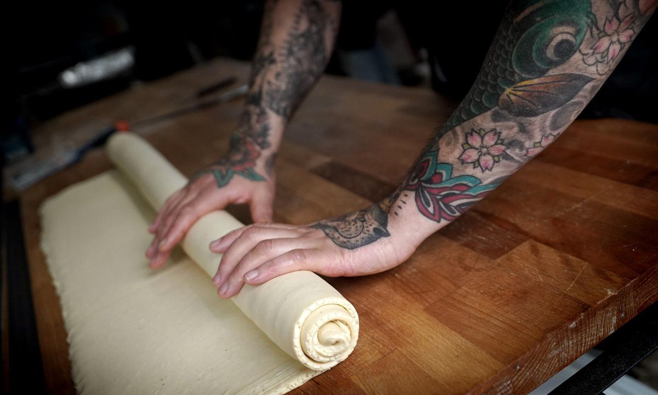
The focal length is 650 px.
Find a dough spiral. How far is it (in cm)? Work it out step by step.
Position in the image: (269, 302)
Edges: (109, 141), (346, 355)
Size in pixels = √((346 - 109)² + (355 - 141)²) = 319 px
Real size ≈ 37.0 cm
Distance from the camera = focal length · real size / size in pixels = 650 · 37.0 / 319 = 75.4 cm
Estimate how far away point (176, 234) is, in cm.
97.8
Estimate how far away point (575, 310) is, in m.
0.736
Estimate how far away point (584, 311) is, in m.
0.730
